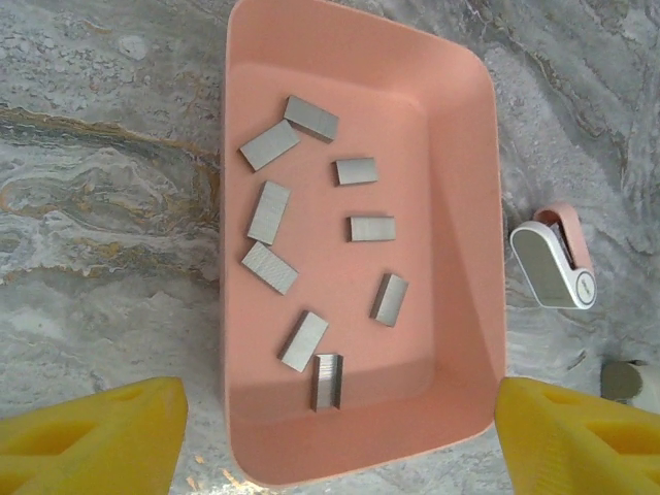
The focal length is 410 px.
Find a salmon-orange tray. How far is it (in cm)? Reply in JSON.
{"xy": [464, 206], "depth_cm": 21.0}
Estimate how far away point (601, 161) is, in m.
0.31
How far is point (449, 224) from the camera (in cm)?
21.9
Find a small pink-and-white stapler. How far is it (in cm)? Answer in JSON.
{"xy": [555, 263], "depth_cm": 24.0}
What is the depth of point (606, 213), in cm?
31.1
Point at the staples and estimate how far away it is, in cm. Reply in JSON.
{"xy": [268, 212], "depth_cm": 18.2}
